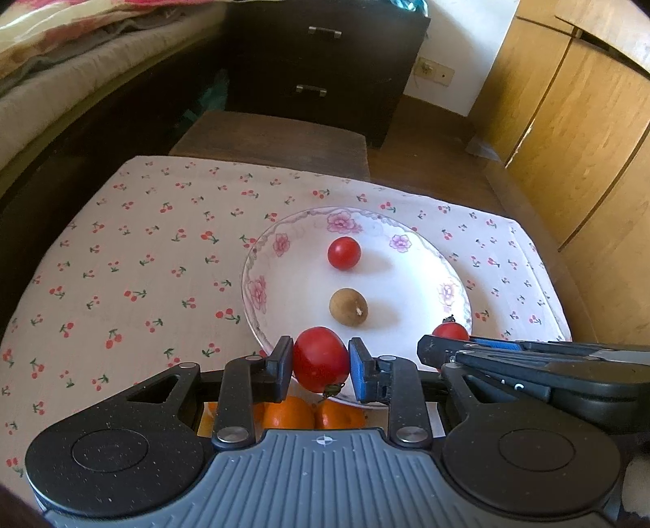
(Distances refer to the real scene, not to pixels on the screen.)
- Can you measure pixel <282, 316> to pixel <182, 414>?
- Close to 152mm.
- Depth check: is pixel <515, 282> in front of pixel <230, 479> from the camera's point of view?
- No.
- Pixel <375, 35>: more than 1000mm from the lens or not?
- No.
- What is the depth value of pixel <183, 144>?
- It's about 356mm away.
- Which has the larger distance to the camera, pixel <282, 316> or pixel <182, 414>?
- Pixel <282, 316> is more distant.
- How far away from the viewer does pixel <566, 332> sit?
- Somewhere near 276mm.
